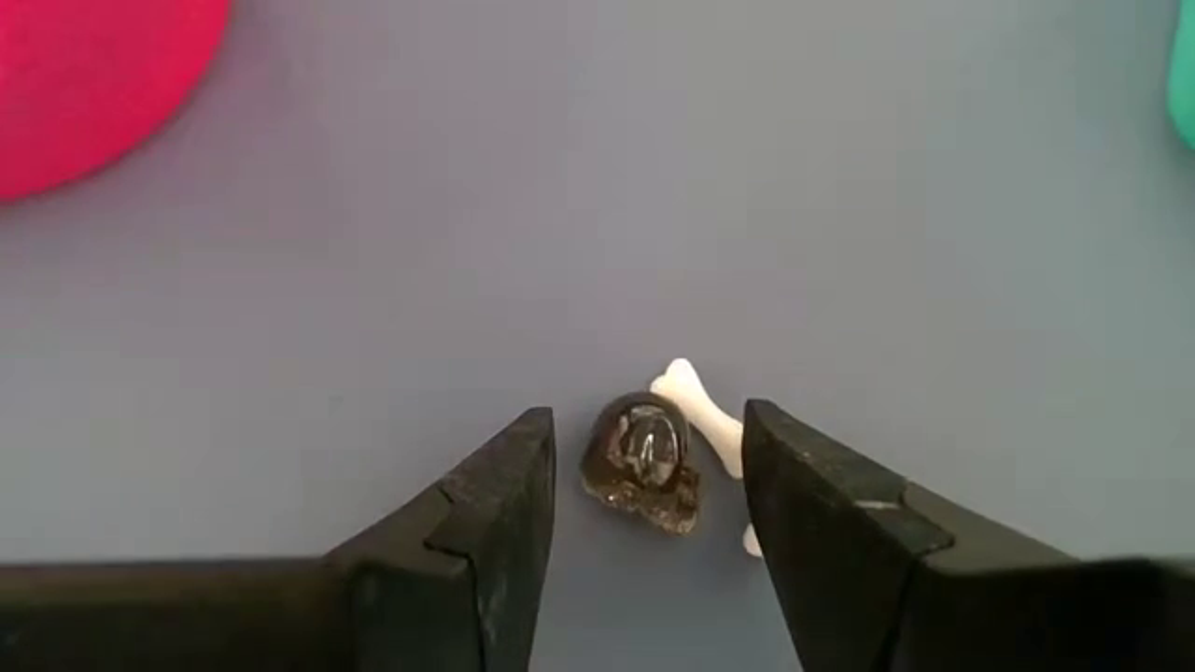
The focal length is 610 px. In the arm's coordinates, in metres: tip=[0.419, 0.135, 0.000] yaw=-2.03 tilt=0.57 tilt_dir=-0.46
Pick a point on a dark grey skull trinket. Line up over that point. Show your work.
Dark grey skull trinket: pixel (641, 467)
Where the gripper would land: (655, 439)
Offset right in the picture: about -0.003 m
Offset up in the picture: about -0.005 m
Picture right, in the arm's axes = (cos(yaw), sin(yaw)) = (cos(-2.03), sin(-2.03)) = (-0.443, -0.896)
Picture up, in the arm's axes = (-sin(yaw), cos(yaw)) = (0.896, -0.443)
Move = offset right * picture right + offset up * picture up = -0.003 * (-0.443, -0.896) + (-0.005) * (0.896, -0.443) = (-0.003, 0.005) m
New position = tip + move = (0.419, 0.135) + (-0.003, 0.005) = (0.416, 0.140) m
Length of the move = sqrt((-0.003)^2 + 0.005^2) = 0.006 m
Lined up already (within 0.02 m)? 0.006 < 0.02, so yes
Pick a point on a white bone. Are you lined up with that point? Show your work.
White bone: pixel (695, 402)
Where the gripper would land: (655, 439)
Offset right in the picture: about 0.007 m
Offset up in the picture: about 0.006 m
Picture right, in the arm's axes = (cos(yaw), sin(yaw)) = (cos(-2.03), sin(-2.03)) = (-0.443, -0.896)
Picture up, in the arm's axes = (-sin(yaw), cos(yaw)) = (0.896, -0.443)
Move = offset right * picture right + offset up * picture up = 0.007 * (-0.443, -0.896) + 0.006 * (0.896, -0.443) = (0.002, -0.009) m
New position = tip + move = (0.419, 0.135) + (0.002, -0.009) = (0.421, 0.126) m
Length of the move = sqrt(0.002^2 + (-0.009)^2) = 0.009 m
Lined up (within 0.02 m)? 0.009 < 0.02, so yes
